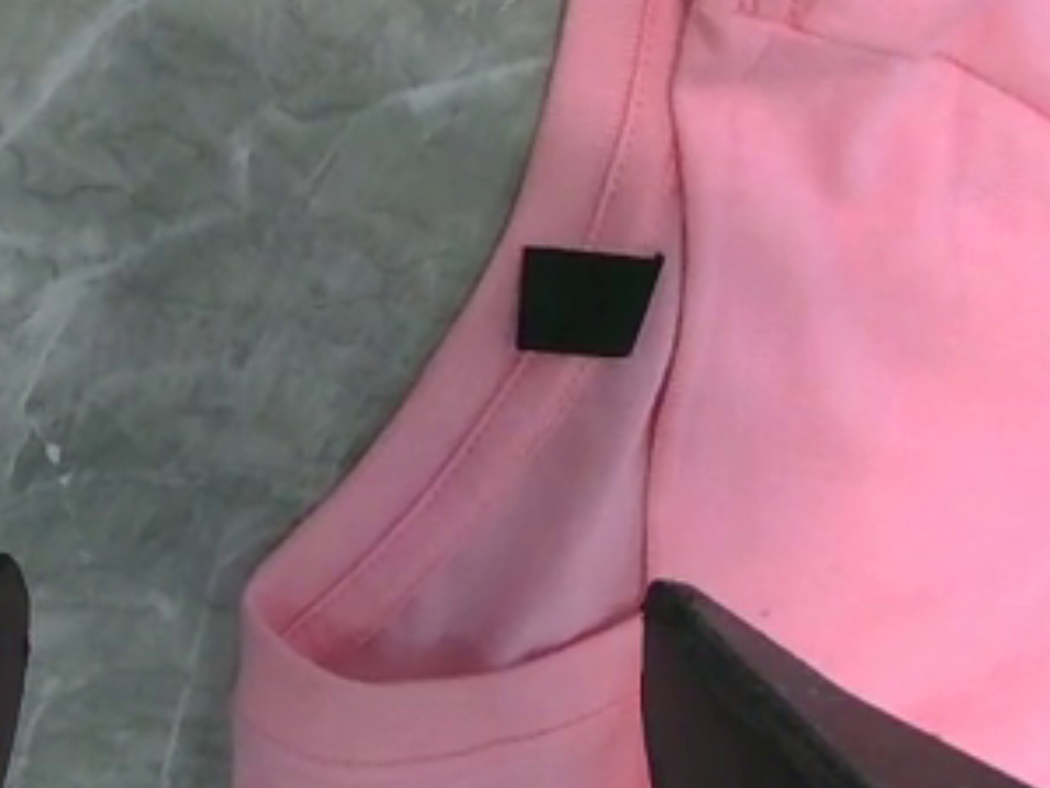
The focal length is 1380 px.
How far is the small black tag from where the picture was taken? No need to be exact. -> 8 inches
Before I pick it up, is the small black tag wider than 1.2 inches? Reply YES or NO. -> NO
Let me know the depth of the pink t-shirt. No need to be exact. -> 8 inches
